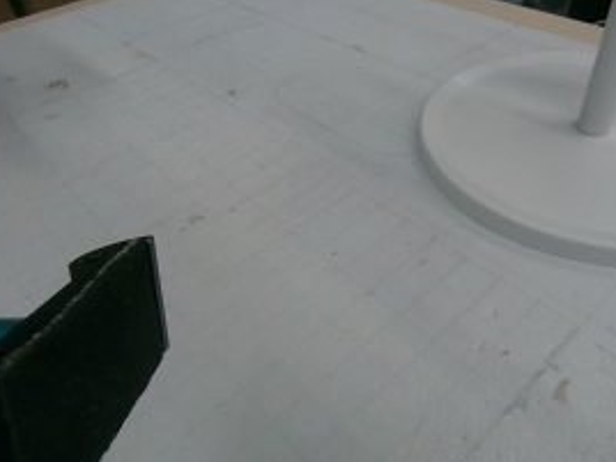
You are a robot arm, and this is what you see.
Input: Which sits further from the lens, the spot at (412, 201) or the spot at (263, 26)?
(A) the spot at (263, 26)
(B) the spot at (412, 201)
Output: A
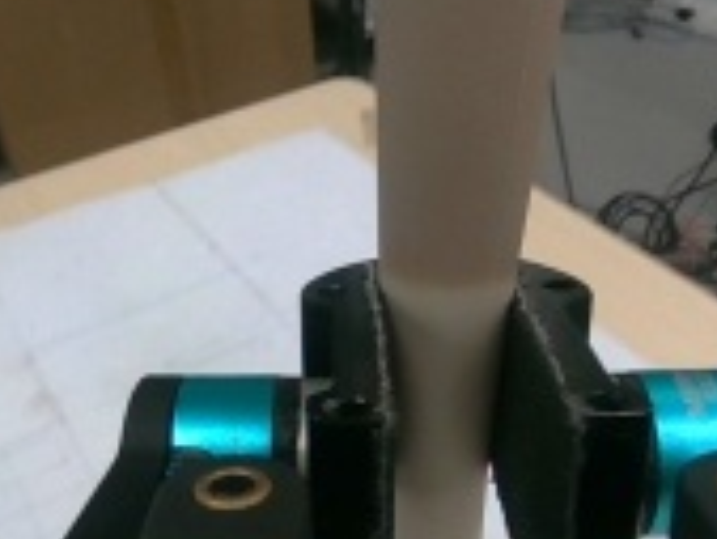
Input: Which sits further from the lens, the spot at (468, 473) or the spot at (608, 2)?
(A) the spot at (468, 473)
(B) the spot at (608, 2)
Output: B
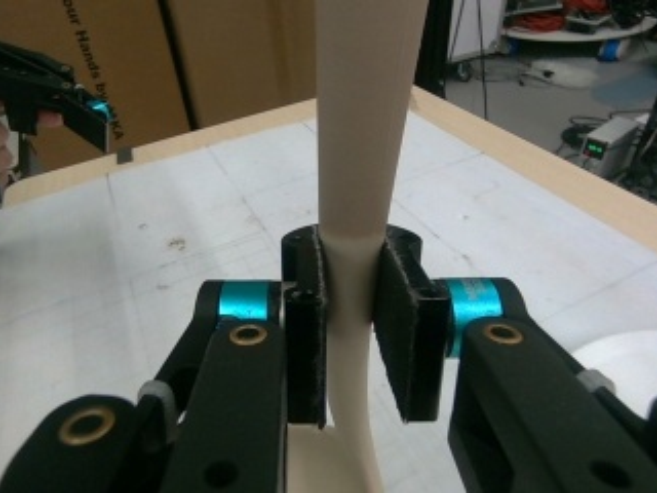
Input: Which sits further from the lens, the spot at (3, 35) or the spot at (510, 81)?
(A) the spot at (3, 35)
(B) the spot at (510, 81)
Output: B
